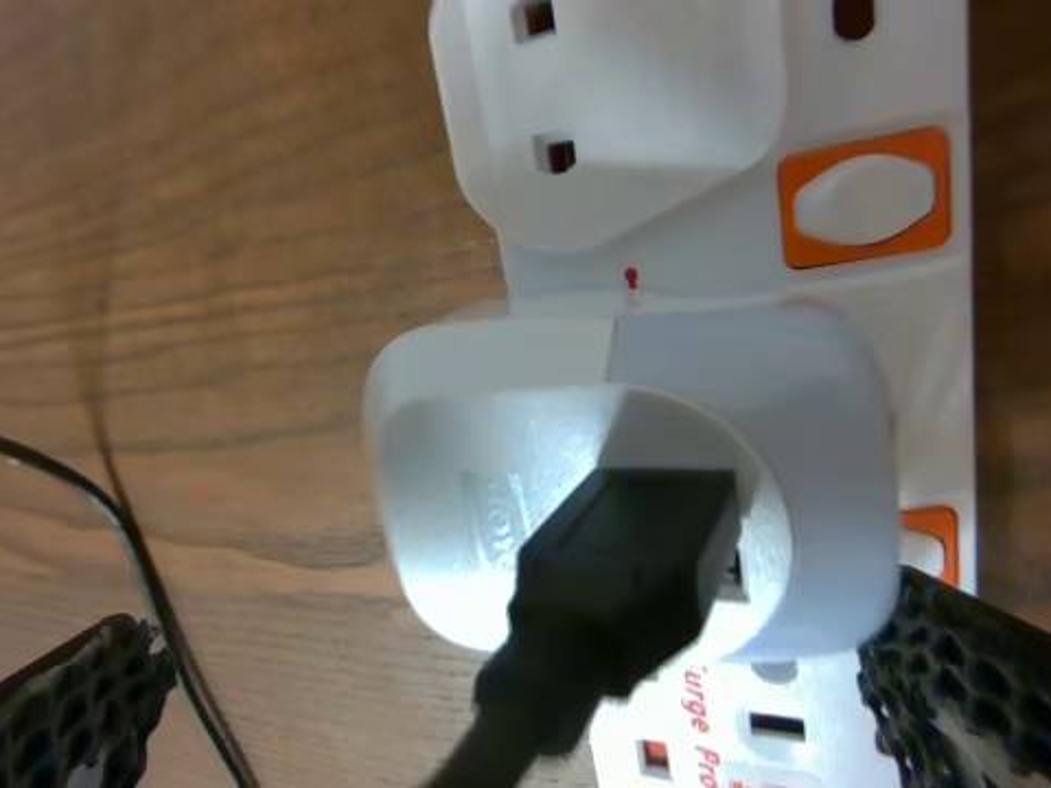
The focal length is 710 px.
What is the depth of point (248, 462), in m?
0.190
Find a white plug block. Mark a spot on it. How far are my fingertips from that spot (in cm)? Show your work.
Where the fingertips would meet: at (480, 651), depth ≈ 9.5 cm
White plug block: at (611, 97), depth ≈ 9.6 cm
Ahead = object depth - fingertip depth = 9.6 - 9.5 = 0.1 cm
Right of the fingertips ≈ 1.8 cm
Down from the fingertips ≈ -7.5 cm
Distance = √(ahead² + right² + down²) = √(0.1² + 1.8² + (-7.5)²) = 7.7 cm
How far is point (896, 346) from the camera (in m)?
0.097
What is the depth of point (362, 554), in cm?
18.3
